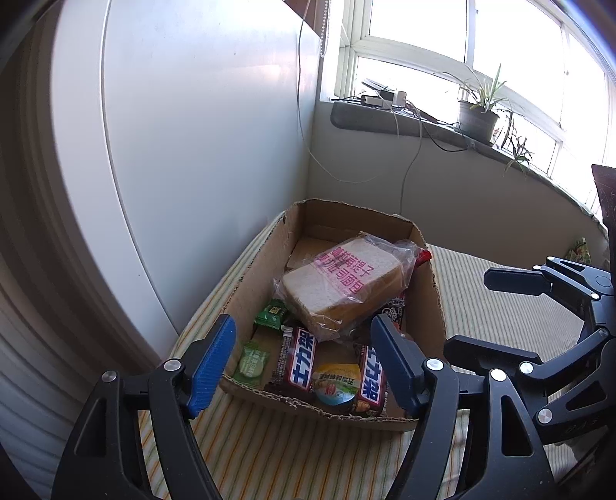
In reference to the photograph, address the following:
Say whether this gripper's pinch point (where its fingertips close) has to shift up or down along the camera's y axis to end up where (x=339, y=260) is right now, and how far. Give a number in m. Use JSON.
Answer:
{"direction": "up", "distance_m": 0.031}

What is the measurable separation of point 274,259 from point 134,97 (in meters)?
0.211

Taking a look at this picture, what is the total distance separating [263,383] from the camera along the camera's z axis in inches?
6.98

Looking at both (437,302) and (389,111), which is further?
(389,111)

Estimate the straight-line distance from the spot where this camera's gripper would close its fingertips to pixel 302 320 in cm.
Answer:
7.2

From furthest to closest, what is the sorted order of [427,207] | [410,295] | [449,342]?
[427,207] > [410,295] > [449,342]

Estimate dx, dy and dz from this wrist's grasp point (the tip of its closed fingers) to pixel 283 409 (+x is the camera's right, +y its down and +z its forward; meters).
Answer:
(-0.013, 0.067, 0.004)

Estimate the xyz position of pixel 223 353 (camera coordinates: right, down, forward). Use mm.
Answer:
(-35, 43, 95)

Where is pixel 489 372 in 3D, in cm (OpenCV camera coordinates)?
(7.0, 4.4, 6.1)

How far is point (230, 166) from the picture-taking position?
27.3cm

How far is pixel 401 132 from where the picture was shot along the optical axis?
0.559m

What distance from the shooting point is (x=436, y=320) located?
0.595ft

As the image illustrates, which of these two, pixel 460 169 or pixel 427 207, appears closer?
pixel 460 169

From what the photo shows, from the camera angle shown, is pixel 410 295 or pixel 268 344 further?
pixel 410 295

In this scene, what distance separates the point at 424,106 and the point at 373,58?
1.346 feet

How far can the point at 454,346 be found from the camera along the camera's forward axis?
0.096 m

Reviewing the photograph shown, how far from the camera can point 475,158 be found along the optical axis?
52.3 centimetres

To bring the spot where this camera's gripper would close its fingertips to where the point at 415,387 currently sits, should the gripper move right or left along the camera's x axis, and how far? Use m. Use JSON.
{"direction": "right", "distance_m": 0.039}

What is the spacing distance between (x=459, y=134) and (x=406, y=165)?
0.654 feet

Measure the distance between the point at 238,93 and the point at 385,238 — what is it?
278 millimetres

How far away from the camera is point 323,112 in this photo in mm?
591

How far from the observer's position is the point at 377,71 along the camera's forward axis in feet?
3.337

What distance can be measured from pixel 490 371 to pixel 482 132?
0.776 m

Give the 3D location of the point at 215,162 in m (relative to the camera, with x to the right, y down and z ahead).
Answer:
(-0.099, -0.104, 0.237)

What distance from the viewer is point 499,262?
67.3 cm

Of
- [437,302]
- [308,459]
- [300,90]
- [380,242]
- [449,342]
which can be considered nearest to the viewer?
[449,342]

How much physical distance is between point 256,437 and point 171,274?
16.7 centimetres
